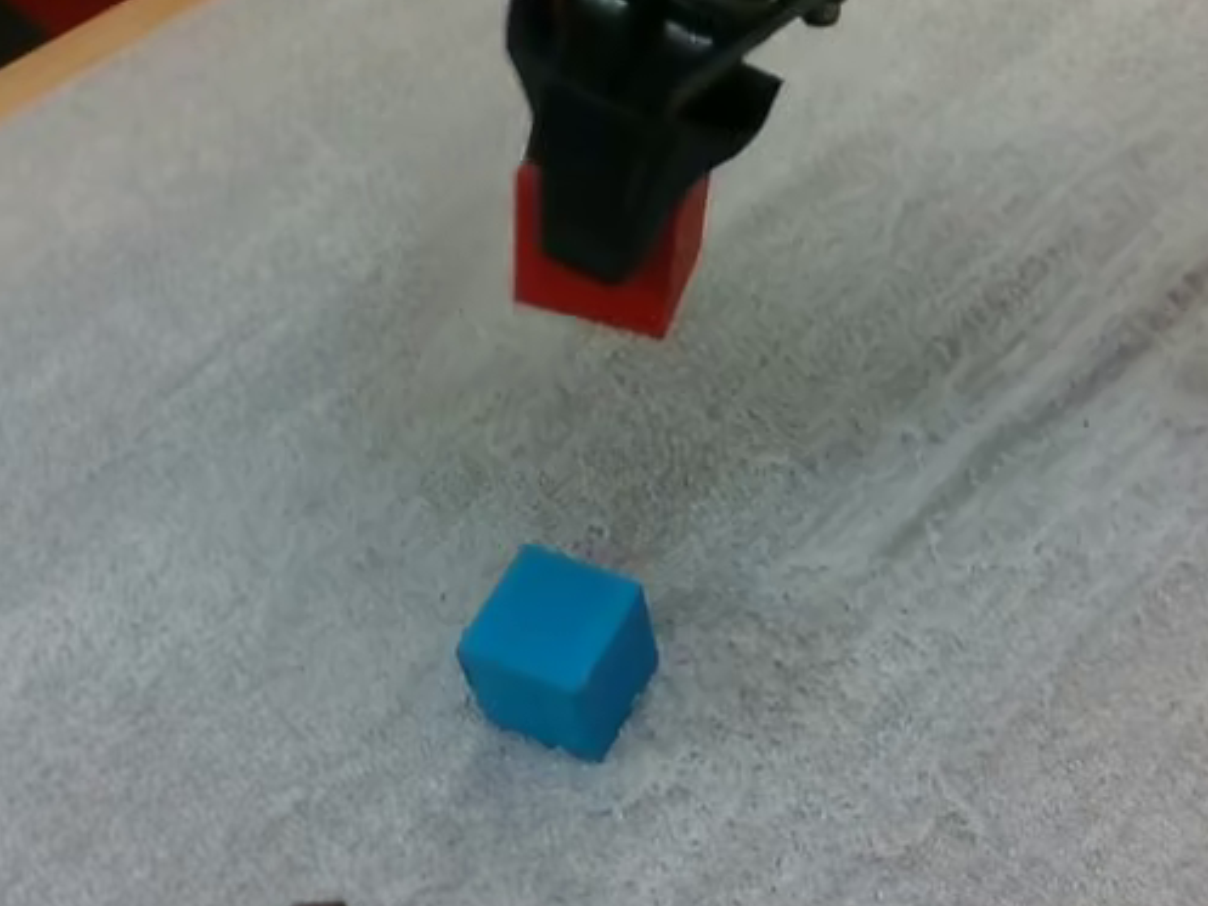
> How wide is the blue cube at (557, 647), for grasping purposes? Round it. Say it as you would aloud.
Six centimetres
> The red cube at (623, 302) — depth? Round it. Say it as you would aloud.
Thirty-six centimetres
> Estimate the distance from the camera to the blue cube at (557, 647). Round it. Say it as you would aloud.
Forty-one centimetres
